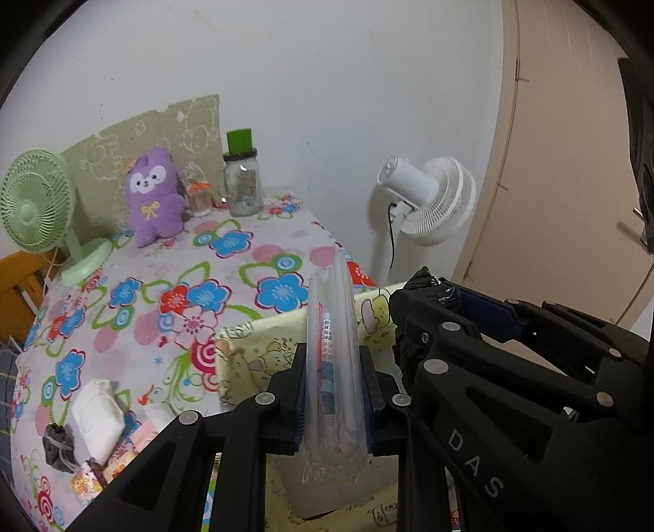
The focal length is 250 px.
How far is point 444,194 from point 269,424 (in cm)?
67.6

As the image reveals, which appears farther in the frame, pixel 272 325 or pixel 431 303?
pixel 272 325

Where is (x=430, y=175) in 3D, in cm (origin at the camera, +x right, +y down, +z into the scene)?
(29.0, -31.8, 63.4)

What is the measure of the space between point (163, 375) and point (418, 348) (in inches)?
10.82

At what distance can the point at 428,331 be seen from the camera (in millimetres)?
97

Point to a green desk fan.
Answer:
[36, 204]

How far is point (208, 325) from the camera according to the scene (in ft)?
0.953

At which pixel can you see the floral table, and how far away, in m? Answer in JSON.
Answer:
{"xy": [245, 254], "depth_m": 0.404}

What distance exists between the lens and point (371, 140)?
658 mm

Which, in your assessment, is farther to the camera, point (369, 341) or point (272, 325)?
point (369, 341)

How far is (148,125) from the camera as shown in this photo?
14.88 inches

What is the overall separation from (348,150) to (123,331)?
2.275 ft

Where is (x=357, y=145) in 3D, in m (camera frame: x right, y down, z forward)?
(0.081, -0.411, 0.653)

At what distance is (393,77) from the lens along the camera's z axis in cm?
53.1

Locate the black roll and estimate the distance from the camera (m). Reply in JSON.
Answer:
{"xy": [433, 286], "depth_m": 0.125}

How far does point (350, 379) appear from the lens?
3.51 inches

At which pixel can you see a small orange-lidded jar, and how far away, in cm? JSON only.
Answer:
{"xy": [199, 199], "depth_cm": 49.2}

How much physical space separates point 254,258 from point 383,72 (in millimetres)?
637

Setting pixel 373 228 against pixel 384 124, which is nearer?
pixel 384 124

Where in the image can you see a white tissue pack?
(97, 413)

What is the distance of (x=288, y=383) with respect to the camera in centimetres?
8.7

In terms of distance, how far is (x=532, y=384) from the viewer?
4.7 cm

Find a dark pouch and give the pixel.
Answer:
[59,450]
